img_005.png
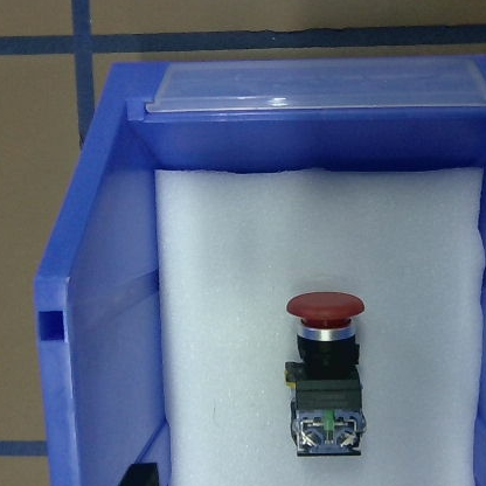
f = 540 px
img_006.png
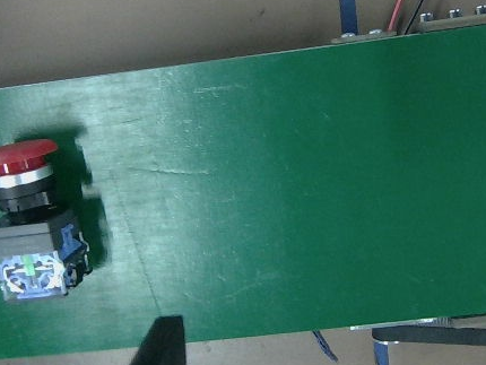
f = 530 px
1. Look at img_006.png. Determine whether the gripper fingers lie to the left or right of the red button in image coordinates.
right
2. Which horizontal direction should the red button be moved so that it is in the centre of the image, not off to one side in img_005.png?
left
